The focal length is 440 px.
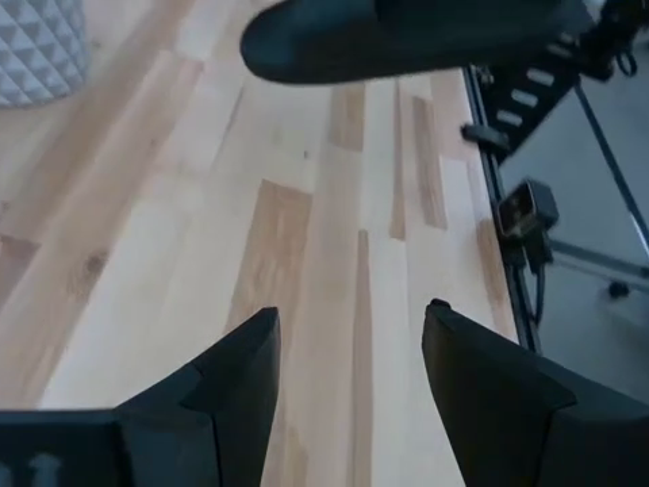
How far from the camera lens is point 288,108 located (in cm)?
45.3

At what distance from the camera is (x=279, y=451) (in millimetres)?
256

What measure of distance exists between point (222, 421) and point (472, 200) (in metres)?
0.432

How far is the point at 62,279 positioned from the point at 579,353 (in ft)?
5.745

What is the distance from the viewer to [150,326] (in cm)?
27.5

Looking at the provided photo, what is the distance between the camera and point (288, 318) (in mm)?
310

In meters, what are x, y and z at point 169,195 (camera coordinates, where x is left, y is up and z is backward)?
(0.122, 0.038, -0.341)

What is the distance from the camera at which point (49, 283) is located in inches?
10.68

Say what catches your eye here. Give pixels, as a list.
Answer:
- raised slide [398, 33]

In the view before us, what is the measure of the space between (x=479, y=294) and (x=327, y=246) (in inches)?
5.42

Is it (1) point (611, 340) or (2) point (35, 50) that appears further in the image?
(1) point (611, 340)

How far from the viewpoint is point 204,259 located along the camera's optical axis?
0.317 meters

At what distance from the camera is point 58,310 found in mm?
263

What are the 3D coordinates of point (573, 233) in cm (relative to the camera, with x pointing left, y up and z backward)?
(-113.8, 4.6, -203.4)

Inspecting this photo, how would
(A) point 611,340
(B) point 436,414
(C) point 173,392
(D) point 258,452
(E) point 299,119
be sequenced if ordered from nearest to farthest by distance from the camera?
(C) point 173,392, (D) point 258,452, (B) point 436,414, (E) point 299,119, (A) point 611,340

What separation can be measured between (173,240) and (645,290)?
2.108 metres

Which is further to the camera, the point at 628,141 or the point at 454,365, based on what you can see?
the point at 628,141

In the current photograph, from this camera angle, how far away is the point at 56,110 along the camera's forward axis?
0.358 meters
